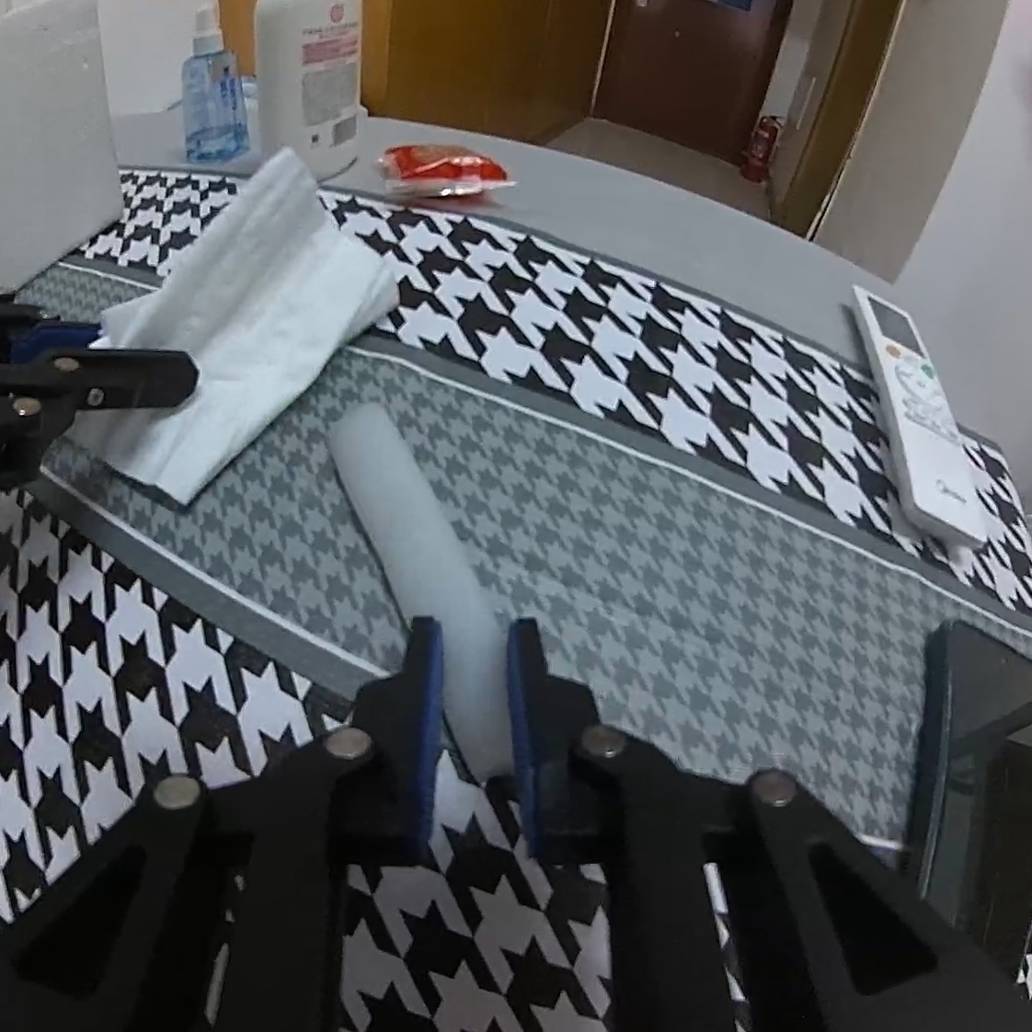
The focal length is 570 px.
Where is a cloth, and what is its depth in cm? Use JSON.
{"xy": [275, 288], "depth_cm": 18.8}
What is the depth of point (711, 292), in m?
0.27
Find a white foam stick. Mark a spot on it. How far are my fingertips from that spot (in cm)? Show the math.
Where the fingertips would meet: pixel (477, 644), depth ≈ 12.9 cm
White foam stick: pixel (423, 558), depth ≈ 14.0 cm
Forward = object depth − fingertip depth = 14.0 − 12.9 = 1.1 cm
Right of the fingertips ≈ -1.3 cm
Down from the fingertips ≈ -1.9 cm
Straight-line distance = √(forward² + right² + down²) = √(1.1² + (-1.3)² + (-1.9)²) = 2.6 cm
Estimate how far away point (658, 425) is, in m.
0.20
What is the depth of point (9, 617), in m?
0.12
